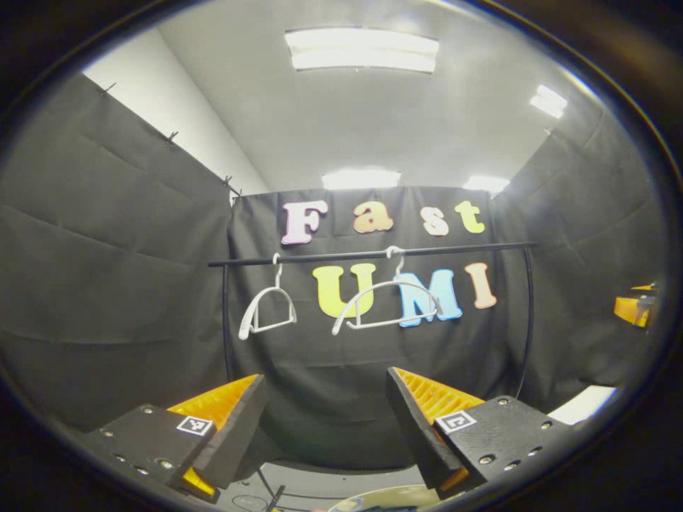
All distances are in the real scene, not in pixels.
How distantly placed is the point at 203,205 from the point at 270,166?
1.833 metres

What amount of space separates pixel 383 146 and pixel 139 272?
2636mm

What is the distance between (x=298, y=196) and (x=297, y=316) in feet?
2.804

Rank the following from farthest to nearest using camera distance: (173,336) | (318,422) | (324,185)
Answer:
(324,185) → (318,422) → (173,336)

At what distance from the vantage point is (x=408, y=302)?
3.592 ft

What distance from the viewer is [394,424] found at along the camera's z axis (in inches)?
30.91

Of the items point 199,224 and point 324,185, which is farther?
point 324,185

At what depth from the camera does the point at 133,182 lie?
58.0cm

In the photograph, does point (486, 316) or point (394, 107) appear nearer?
point (486, 316)

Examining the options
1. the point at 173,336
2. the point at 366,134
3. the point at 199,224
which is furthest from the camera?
the point at 366,134

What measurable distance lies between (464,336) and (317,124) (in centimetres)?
235.8

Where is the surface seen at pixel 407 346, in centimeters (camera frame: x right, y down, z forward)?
(32.6, 48.9, 98.4)

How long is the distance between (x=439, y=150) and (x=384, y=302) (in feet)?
7.718

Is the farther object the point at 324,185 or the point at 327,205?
the point at 324,185

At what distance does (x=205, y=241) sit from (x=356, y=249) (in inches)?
32.64

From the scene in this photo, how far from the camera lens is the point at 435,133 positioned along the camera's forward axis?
6.676 feet

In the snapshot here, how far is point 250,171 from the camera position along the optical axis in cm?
236.9

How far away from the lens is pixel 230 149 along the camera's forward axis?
1832mm

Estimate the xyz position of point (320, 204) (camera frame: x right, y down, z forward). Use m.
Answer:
(-0.126, -0.365, 1.378)

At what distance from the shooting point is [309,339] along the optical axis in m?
1.010

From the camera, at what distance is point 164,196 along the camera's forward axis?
0.780 meters

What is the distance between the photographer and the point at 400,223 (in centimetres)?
133.3

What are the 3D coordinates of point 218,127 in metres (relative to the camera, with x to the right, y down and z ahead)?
(-1.089, -1.368, 1.556)
